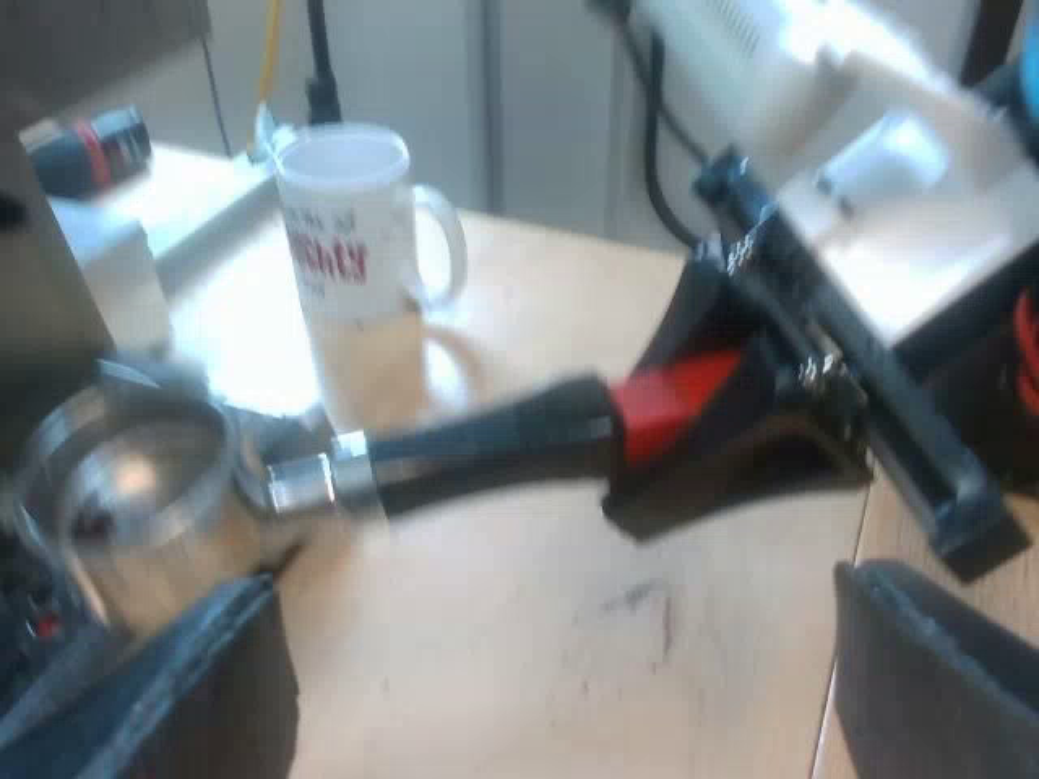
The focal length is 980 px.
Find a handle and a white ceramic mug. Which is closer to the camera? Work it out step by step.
Handle: pixel (560, 434), depth ~ 27.5 cm
White ceramic mug: pixel (348, 193), depth ~ 57.3 cm
Depths: 27.5 < 57.3
Answer: handle
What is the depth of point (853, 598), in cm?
11.3
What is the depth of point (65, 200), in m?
0.742
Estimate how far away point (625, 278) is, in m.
0.679
